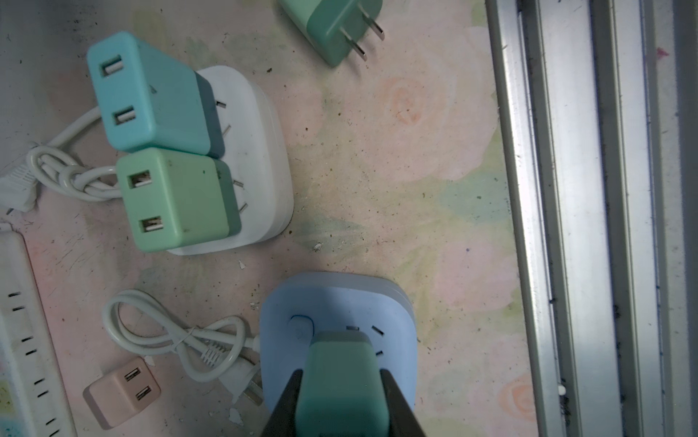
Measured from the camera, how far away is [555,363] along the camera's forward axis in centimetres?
15.0

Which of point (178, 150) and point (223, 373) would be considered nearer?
point (178, 150)

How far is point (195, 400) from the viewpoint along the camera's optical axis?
21.3 centimetres

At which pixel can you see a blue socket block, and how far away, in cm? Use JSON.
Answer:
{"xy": [336, 302], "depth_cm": 13.1}

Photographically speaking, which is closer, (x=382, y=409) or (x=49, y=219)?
(x=382, y=409)

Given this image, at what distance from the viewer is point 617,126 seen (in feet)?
0.416

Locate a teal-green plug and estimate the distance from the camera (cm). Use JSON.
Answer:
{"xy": [341, 359], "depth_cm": 8.1}

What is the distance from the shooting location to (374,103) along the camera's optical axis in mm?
148

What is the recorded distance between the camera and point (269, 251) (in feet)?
0.577

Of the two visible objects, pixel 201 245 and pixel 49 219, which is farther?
pixel 49 219

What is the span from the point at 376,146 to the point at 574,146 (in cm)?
10.6

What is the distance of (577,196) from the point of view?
0.439 ft

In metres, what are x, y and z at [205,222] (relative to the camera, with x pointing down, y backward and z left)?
(-0.005, -0.116, 0.064)

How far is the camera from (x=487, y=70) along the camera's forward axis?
134mm

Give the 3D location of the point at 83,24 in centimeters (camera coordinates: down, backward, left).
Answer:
(-14.5, -18.1, 18.9)

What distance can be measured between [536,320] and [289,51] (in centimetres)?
21.6

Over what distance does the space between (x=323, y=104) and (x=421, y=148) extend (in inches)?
2.61

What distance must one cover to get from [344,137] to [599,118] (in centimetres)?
13.6

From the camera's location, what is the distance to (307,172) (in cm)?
16.2
